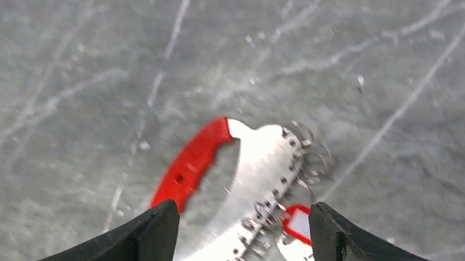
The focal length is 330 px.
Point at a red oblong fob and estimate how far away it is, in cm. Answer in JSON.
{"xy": [180, 182], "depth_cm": 25.7}
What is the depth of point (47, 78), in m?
0.323
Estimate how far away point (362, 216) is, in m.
0.212
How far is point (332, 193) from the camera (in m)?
0.220
